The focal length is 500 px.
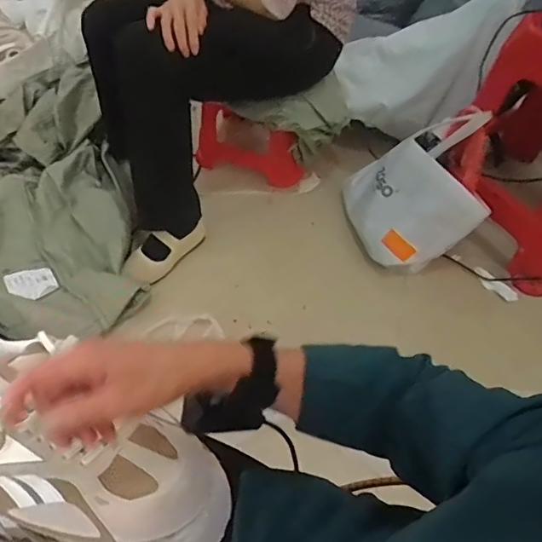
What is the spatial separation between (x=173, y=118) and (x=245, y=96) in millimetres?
270

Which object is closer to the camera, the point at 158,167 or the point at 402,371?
the point at 402,371

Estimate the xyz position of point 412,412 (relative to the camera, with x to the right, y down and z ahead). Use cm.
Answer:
(11.2, 11.2, 39.1)

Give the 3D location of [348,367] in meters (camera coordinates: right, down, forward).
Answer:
(0.065, 0.082, 0.422)

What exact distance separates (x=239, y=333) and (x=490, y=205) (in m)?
0.61

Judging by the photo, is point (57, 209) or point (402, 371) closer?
point (402, 371)

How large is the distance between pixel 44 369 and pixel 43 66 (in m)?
1.21

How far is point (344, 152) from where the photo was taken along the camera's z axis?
53.22 inches

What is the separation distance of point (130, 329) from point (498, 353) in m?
0.87

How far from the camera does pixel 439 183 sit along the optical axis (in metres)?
1.06

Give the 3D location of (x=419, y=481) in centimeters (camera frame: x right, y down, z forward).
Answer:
(11.5, 16.3, 38.6)

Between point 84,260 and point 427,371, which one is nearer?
point 427,371

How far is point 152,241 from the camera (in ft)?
3.84

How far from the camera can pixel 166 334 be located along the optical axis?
1.07 metres

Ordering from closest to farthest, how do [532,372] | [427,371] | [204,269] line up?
1. [427,371]
2. [204,269]
3. [532,372]

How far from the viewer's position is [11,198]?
120.3cm

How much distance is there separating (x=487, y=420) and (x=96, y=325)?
2.876 ft

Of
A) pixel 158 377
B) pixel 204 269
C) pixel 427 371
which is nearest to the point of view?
pixel 158 377

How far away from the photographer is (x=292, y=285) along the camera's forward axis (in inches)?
42.82

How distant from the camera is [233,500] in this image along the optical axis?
1.486 ft

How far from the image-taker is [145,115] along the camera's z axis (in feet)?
3.54

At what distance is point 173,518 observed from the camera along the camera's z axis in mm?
413

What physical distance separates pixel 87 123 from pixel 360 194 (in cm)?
76.2
